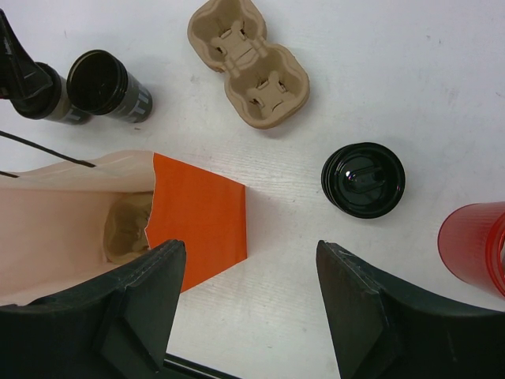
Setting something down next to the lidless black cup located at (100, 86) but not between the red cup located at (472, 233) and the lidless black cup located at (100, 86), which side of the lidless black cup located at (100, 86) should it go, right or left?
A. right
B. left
B. left
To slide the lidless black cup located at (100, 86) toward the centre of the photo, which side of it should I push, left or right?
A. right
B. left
B. left
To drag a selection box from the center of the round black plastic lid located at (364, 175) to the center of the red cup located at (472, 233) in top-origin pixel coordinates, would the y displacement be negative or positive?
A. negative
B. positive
B. positive
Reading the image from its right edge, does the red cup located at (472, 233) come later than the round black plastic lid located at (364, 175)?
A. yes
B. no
B. no
